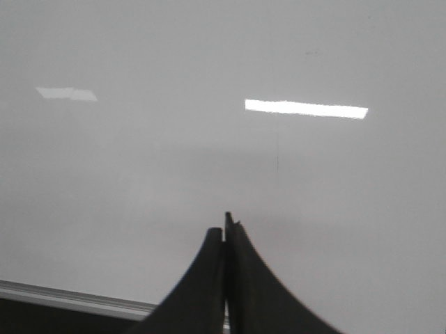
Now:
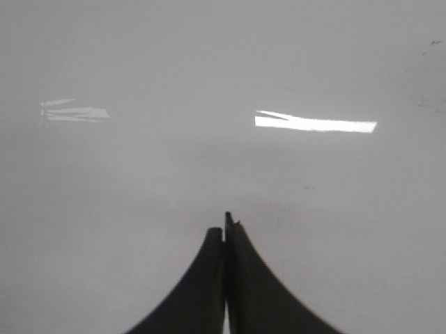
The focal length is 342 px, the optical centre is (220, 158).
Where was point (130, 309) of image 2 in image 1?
[102, 201]
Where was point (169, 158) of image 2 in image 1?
[148, 22]
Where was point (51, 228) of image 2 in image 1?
[11, 111]
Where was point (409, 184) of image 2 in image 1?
[425, 42]
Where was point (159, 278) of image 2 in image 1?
[136, 164]
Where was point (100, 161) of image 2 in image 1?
[67, 29]
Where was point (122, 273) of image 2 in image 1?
[92, 159]
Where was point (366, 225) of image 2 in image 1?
[375, 92]
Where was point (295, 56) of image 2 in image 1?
out of view
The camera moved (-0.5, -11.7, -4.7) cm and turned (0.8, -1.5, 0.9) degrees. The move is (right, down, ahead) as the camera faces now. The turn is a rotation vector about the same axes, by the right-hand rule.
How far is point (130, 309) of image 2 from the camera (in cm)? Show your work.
Same point in image 1: (102, 201)
Lens distortion: small
With the camera's turn undone = (102, 201) rotated by (-0.8, 1.5, -0.9) degrees = (112, 207)
Disparity in y = 207 − 309 = -102 px
Pixels from centre = 207 − 158 = 49 px
Depth = (focal length × move down − pixels from centre × move ahead) ÷ disparity = (342 × (-11.7) − 49 × (-4.7)) ÷ (-102) = (-4001.4 − (-230.3)) ÷ (-102) = -3771.1 ÷ (-102) = 37.0 cm
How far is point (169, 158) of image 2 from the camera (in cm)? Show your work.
Same point in image 1: (148, 22)
Lens distortion: small
With the camera's turn undone = (148, 22) rotated by (-0.8, 1.5, -0.9) degrees = (156, 29)
Disparity in y = 29 − 158 = -129 px
Pixels from centre = 29 − 158 = -129 px
Depth = (focal length × move down − pixels from centre × move ahead) ÷ disparity = (342 × (-11.7) − (-129) × (-4.7)) ÷ (-129) = (-4001.4 − 606.3) ÷ (-129) = -4607.7 ÷ (-129) = 35.7 cm
